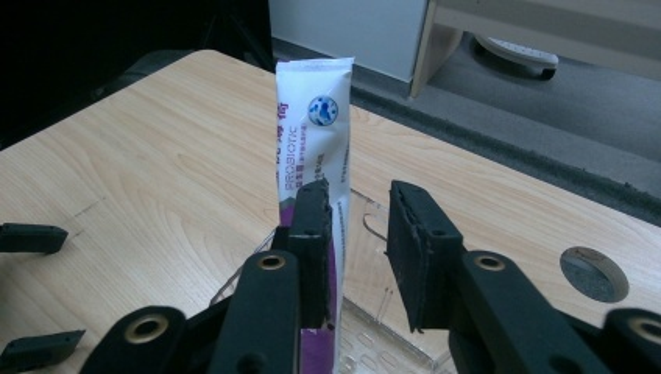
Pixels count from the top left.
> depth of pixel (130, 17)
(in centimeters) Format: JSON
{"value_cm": 131.1}
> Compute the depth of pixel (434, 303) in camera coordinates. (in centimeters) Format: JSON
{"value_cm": 7.5}
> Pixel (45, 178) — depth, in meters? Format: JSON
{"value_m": 0.338}
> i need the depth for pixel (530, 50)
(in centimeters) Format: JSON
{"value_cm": 148.2}
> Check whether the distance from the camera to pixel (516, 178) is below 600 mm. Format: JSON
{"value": true}
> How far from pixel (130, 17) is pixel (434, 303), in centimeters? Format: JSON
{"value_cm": 162.4}
